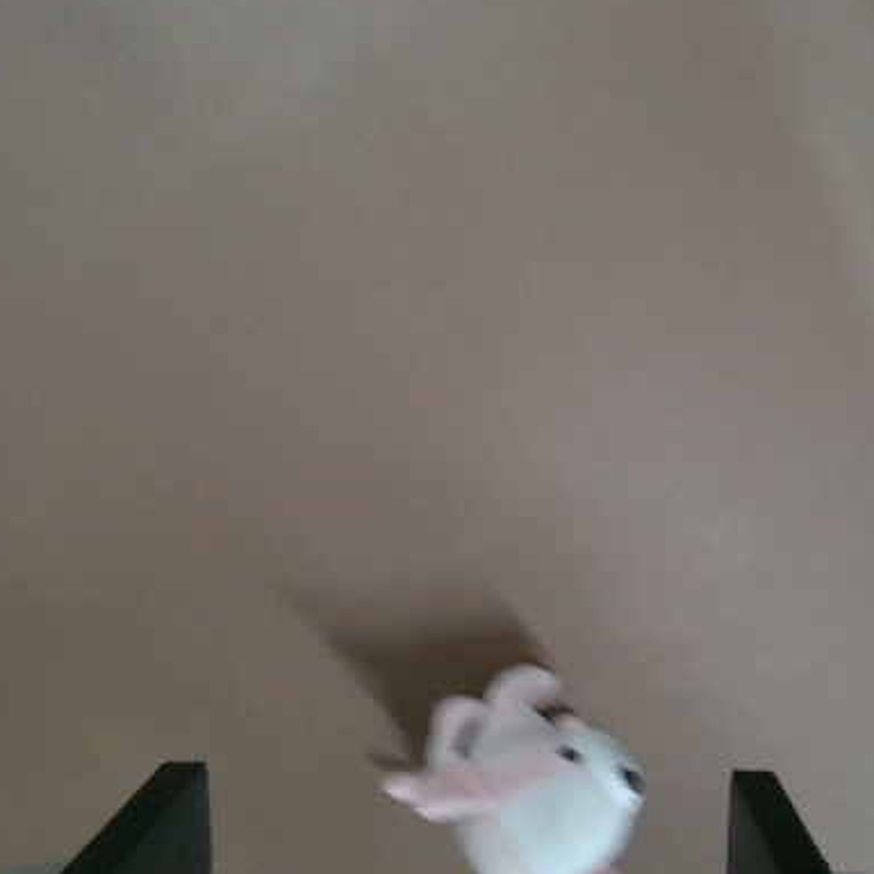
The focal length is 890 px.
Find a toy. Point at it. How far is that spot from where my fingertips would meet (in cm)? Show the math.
Where the fingertips would meet: at (469, 823), depth ≈ 16.4 cm
Toy: at (542, 793), depth ≈ 53.2 cm
Ahead = object depth - fingertip depth = 53.2 - 16.4 = 36.8 cm
Right of the fingertips ≈ 2.1 cm
Down from the fingertips ≈ 12.1 cm
Total distance = sqrt(ahead^2 + right^2 + down^2) = sqrt(36.8^2 + 2.1^2 + 12.1^2) = 38.8 cm
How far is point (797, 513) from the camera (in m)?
0.65
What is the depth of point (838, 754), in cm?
71.8
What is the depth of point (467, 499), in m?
0.61
